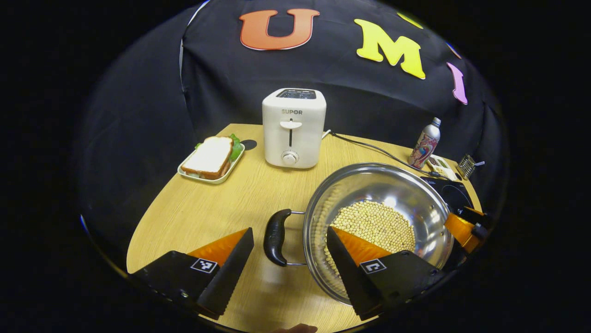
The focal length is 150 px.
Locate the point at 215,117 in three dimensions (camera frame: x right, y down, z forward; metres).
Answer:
(-0.347, -0.264, 0.547)

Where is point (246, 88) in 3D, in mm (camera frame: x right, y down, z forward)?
(-186, -356, 467)

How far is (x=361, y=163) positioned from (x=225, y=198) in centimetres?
25.3

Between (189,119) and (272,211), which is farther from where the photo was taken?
(189,119)

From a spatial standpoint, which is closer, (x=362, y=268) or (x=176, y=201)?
(x=362, y=268)

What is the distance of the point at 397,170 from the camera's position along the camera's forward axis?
0.221 meters

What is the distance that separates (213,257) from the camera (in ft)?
0.261

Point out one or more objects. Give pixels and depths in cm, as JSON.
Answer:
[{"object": "worktop", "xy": [217, 204], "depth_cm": 23.8}]

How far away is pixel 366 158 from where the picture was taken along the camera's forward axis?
1.235ft

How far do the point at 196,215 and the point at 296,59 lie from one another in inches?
23.30

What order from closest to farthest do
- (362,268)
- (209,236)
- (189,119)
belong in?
(362,268) → (209,236) → (189,119)

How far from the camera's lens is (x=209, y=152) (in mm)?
291

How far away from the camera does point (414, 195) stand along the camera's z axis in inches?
8.34

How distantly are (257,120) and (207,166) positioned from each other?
375 mm

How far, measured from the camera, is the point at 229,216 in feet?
0.728

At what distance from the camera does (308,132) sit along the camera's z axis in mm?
260

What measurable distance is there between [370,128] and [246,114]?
20.65 inches

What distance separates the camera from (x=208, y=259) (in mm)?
74
